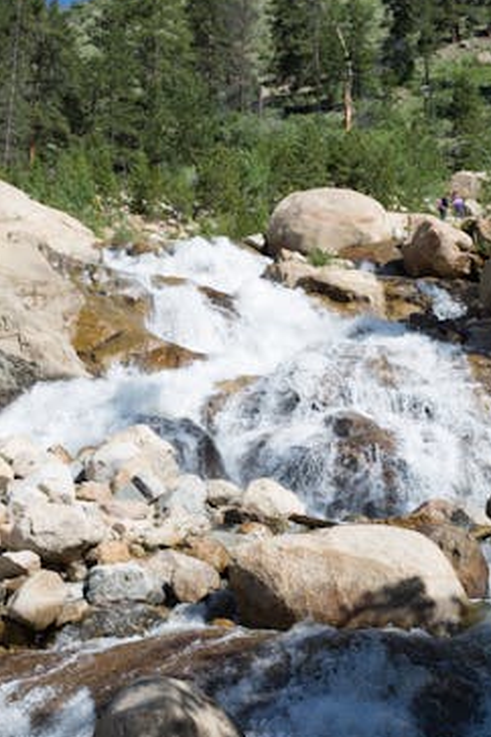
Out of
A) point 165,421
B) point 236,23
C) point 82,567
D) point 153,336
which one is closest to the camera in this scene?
point 82,567

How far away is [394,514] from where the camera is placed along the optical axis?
43.9 feet

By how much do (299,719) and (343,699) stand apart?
1.23ft

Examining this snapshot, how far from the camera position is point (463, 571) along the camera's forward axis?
33.8ft

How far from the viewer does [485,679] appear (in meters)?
8.32

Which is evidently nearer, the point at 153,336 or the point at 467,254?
the point at 153,336

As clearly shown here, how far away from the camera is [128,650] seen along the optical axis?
9159 millimetres

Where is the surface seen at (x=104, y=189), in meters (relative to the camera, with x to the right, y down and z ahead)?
(-3.46, -4.40, 27.74)

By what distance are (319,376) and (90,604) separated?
263 inches

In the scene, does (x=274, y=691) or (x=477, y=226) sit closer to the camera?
(x=274, y=691)

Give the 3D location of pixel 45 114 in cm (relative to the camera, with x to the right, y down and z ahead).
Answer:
(-672, -855, 3817)

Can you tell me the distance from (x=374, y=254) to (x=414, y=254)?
148cm

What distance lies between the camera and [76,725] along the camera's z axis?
813 centimetres

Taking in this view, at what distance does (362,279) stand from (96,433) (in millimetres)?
6990

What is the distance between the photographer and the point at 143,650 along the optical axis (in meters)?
9.11

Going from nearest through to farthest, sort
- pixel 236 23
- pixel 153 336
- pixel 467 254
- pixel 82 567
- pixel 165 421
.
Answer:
pixel 82 567, pixel 165 421, pixel 153 336, pixel 467 254, pixel 236 23

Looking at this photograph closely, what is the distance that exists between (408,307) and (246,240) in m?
5.66

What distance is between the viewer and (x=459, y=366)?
54.3 ft

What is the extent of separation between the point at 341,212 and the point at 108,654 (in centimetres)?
1591

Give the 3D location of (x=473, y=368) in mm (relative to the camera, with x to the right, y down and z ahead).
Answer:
(3435, 1, 16462)

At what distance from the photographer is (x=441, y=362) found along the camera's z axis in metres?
16.7

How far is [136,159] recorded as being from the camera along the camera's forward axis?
32178mm

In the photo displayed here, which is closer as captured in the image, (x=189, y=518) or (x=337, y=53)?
(x=189, y=518)
